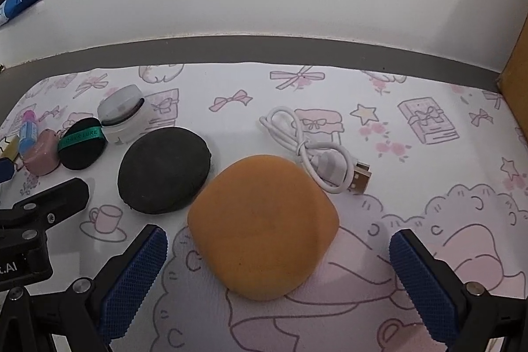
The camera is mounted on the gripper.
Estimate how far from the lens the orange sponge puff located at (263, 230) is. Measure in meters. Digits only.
0.108
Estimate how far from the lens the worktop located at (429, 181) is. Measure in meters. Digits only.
0.138
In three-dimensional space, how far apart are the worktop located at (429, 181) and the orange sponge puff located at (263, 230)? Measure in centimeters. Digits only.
10.0
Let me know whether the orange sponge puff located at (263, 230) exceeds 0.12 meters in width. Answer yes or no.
No
